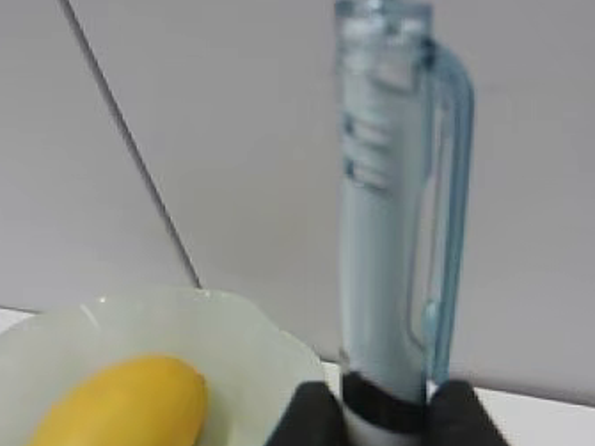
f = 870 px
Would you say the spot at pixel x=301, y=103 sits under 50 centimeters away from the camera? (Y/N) Y
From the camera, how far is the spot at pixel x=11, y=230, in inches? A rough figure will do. 20 inches
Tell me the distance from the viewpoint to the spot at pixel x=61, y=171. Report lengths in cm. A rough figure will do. 44 centimeters
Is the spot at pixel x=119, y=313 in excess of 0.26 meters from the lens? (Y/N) Y
